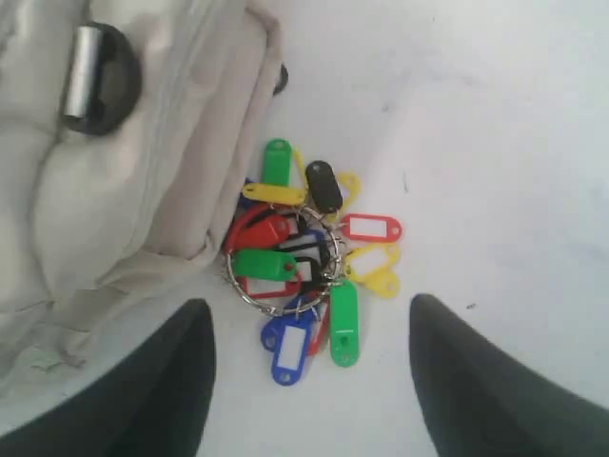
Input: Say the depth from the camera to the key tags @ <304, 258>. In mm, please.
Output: 352
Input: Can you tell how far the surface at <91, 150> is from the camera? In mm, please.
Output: 219
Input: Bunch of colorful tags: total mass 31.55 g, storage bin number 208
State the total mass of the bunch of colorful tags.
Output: 31.55 g
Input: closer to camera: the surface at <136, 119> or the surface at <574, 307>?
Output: surface at <136, 119>
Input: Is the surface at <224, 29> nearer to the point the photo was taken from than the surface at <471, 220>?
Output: Yes
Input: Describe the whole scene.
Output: A bunch of small plastic tags in red, green, blue, yellow and black lies on a white surface, along with a loop of beaded chain. Beige fabric with a black and silver fitting is on the left. Two blurry dark gripper fingers reach in from the bottom edge.
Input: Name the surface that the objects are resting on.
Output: A plain white surface
